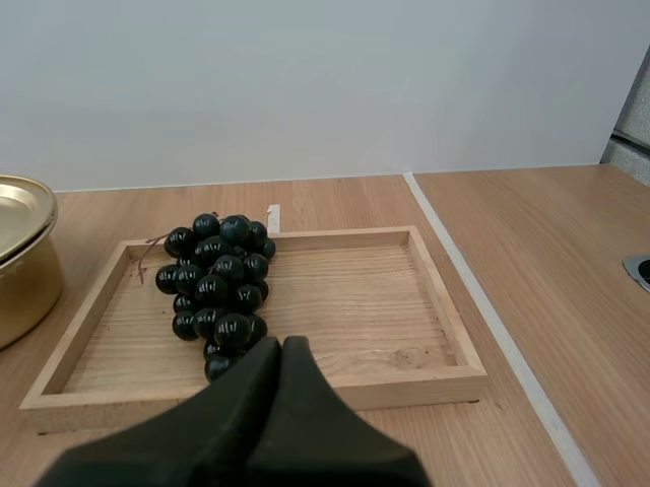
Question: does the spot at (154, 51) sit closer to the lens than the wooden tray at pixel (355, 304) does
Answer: No.

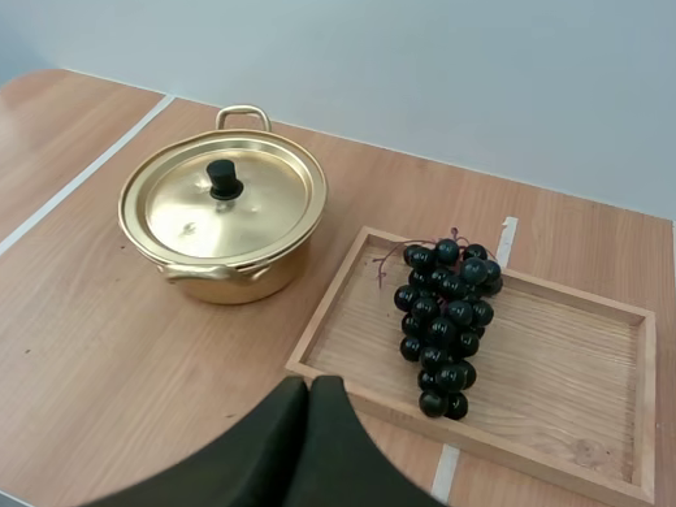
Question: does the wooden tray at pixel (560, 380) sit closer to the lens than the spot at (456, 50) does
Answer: Yes.

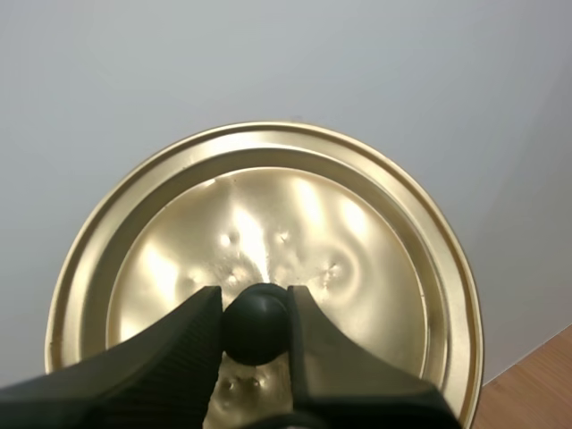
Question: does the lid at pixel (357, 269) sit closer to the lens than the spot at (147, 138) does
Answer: Yes.

